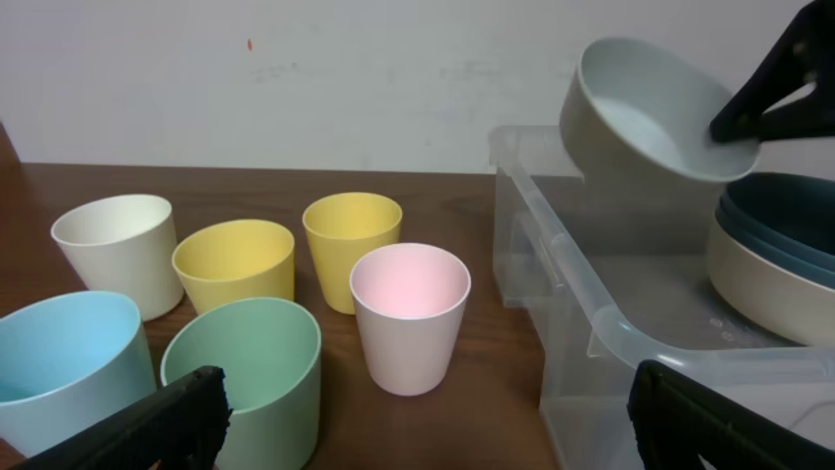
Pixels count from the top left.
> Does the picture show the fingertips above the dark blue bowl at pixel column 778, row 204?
No
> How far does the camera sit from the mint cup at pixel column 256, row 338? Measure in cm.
Approximately 25.3 centimeters
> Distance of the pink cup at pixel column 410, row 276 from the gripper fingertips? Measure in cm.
Approximately 20.9 centimeters
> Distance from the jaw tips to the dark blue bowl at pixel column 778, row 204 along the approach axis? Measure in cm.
Approximately 27.4 centimeters
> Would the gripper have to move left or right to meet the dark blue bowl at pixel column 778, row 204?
Right
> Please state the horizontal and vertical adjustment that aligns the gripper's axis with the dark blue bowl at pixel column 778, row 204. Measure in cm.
Right: 31.5 centimeters; down: 6.5 centimeters
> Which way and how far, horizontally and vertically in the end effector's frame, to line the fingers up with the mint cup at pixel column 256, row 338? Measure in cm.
Left: 9.7 centimeters; down: 9.4 centimeters
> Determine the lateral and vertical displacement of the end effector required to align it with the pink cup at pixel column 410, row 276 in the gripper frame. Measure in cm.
Left: 0.7 centimeters; down: 8.7 centimeters
